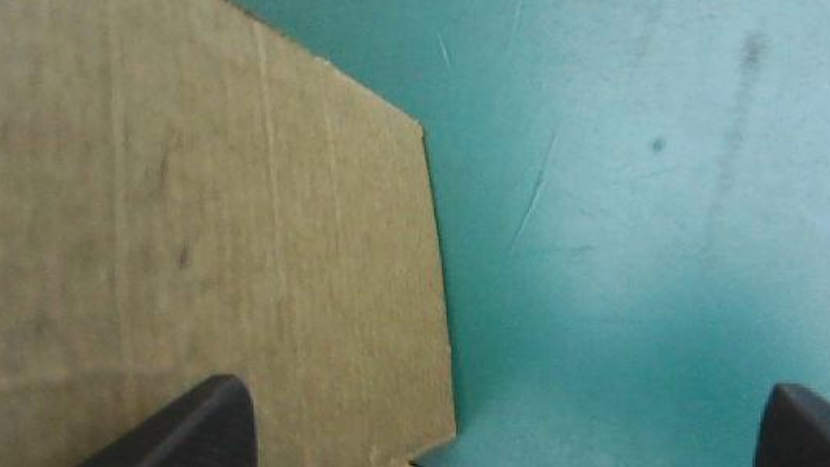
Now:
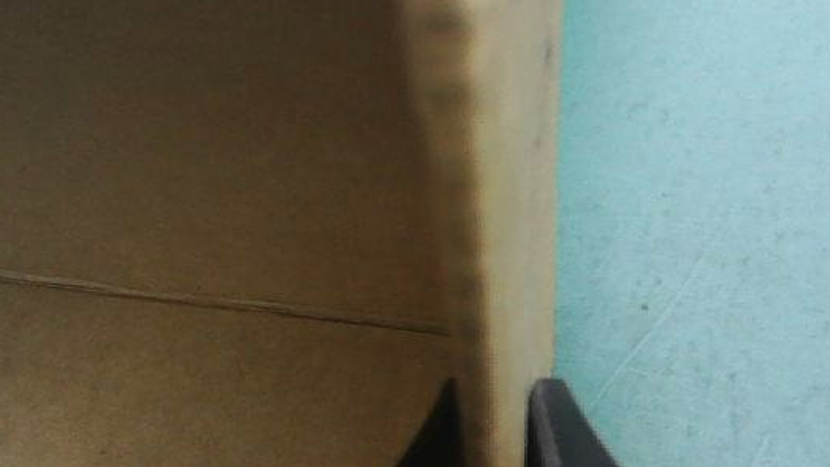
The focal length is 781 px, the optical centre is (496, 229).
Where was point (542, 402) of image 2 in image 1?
on the gripper
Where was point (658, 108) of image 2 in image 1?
out of view
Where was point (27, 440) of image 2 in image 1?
out of view
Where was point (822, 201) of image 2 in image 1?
out of view
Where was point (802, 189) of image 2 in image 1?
out of view
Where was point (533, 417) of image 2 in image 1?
on the gripper
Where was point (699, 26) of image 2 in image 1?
out of view
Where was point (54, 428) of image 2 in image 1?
out of view
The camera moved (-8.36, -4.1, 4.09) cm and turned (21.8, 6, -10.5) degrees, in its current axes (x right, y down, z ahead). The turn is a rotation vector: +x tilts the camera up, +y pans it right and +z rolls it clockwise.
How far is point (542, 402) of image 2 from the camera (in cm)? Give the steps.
Match in image 1: it moves with the camera, so can't triangulate
Depth ≈ 10.8 cm
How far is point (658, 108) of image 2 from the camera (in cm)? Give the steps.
Match in image 1: out of view, so can't triangulate
Depth ≈ 27.0 cm
